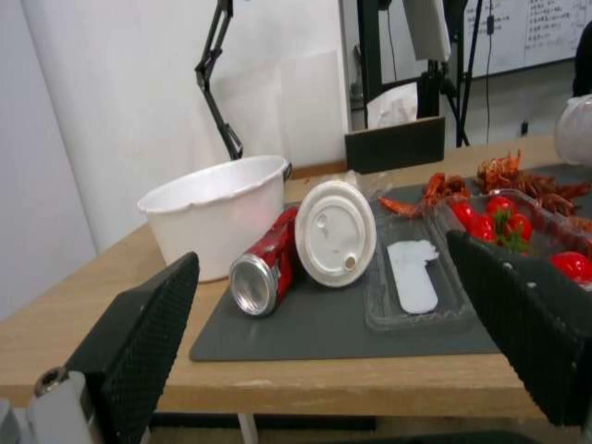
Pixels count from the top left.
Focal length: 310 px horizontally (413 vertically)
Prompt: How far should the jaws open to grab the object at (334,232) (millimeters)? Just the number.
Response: 89

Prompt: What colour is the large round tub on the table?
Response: The tub is white.

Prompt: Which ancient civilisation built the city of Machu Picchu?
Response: The Inca

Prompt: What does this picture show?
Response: Black gripper fingers face a wooden table with a white tub, a red can, a lidded cup lying on its side, clear plastic containers, and some red food items on a dark mat.

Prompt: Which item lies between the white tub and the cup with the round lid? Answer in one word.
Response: Can

